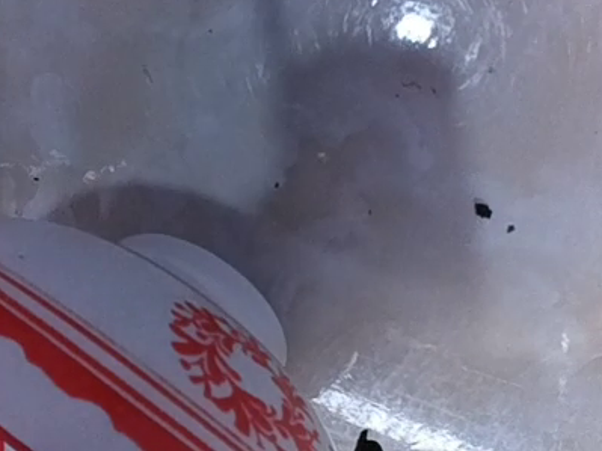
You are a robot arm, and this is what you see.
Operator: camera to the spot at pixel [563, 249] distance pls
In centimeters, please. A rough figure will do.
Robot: 12
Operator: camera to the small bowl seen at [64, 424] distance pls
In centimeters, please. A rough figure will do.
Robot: 4
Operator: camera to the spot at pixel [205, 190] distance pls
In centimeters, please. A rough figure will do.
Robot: 13
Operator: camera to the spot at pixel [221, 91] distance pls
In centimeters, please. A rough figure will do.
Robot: 12
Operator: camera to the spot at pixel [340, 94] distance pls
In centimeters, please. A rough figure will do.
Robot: 12
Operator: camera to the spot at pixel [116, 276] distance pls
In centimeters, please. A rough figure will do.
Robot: 6
